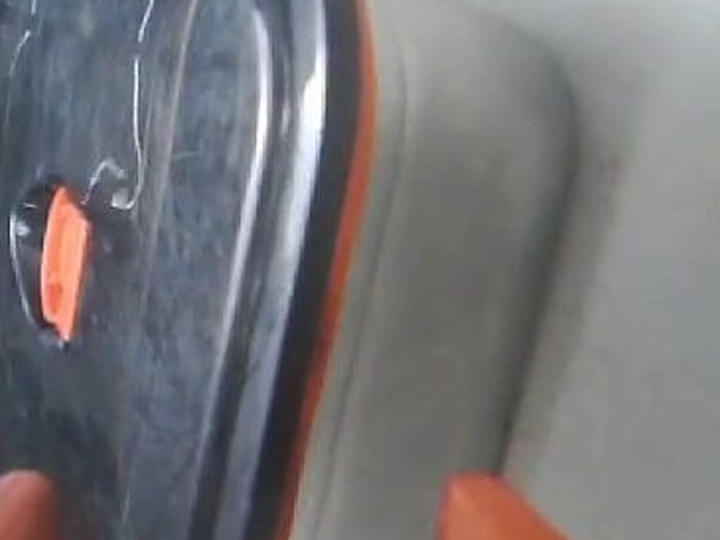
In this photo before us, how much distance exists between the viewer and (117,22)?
17.3 cm

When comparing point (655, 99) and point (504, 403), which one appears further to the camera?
point (504, 403)

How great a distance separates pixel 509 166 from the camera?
0.172 m

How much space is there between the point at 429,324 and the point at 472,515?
0.068m

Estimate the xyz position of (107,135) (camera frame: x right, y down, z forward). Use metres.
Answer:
(-0.046, -0.024, 0.173)

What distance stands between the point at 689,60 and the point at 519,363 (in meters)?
0.062

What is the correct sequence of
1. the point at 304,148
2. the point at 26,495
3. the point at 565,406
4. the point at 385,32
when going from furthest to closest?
1. the point at 565,406
2. the point at 385,32
3. the point at 304,148
4. the point at 26,495

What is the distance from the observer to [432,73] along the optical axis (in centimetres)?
16.0

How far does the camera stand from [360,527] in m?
0.182

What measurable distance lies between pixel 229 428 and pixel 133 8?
0.258 feet

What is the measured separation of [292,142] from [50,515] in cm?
5.4

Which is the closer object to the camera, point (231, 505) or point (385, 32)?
point (231, 505)

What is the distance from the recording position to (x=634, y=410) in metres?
0.169

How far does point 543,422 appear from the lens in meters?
0.185

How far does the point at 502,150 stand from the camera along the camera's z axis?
0.559 ft

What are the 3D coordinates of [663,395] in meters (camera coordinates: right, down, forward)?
(0.049, 0.020, 0.165)

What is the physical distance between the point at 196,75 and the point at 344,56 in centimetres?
3.2

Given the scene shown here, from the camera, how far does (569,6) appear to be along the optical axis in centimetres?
18.3

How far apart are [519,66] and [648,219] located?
0.035 m

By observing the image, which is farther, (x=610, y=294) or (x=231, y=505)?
(x=610, y=294)

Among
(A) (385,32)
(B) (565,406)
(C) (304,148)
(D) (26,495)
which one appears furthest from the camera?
(B) (565,406)

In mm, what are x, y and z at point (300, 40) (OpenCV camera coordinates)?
(-8, -29, 125)

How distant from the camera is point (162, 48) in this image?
0.156m
